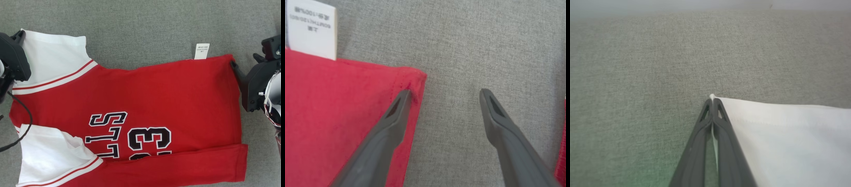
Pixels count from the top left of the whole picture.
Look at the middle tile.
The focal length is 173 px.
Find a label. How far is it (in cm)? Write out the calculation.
Pixel: (312, 25)
Opposite edges: (287, 26), (336, 26)
Size in pixels = 336 − 287 = 49 px
Actual size ≈ 2.8 cm
Distance = focal length × actual size ÷ size in pixels = 173 × 2.8 ÷ 49 = 9.9 cm
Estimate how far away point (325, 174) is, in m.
0.106
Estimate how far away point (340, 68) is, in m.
0.117
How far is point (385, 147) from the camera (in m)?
0.074
